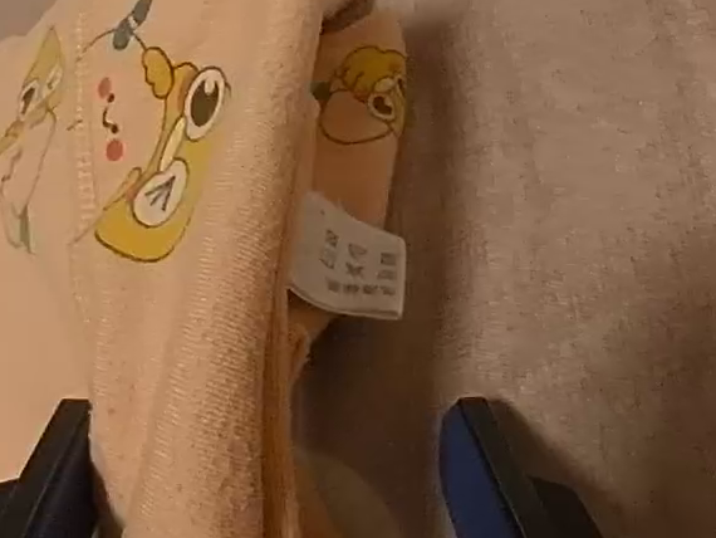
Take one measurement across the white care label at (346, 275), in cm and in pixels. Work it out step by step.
Physical size ≈ 1.6 cm
Opposite edges: (343, 314), (353, 218)
Size in the image = √((353 - 343)² + (314 - 218)²) = 97 px
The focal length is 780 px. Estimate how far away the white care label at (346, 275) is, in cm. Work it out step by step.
Depth = focal length · physical size / size in the image = 780 · 1.6 / 97 = 12.9 cm
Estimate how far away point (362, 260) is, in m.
0.12
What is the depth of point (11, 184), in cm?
16.1
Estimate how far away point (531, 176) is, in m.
0.13
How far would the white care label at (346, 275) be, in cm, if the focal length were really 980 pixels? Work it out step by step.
Depth = focal length · physical size / size in the image = 980 · 1.6 / 97 = 16.2 cm
